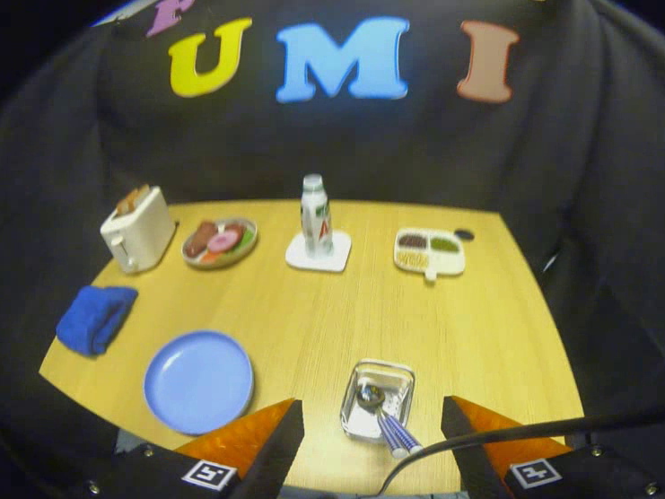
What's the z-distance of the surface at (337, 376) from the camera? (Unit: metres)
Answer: 0.404
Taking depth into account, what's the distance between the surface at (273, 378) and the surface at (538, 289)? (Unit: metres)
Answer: 0.551
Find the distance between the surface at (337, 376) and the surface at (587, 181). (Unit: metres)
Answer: 0.816
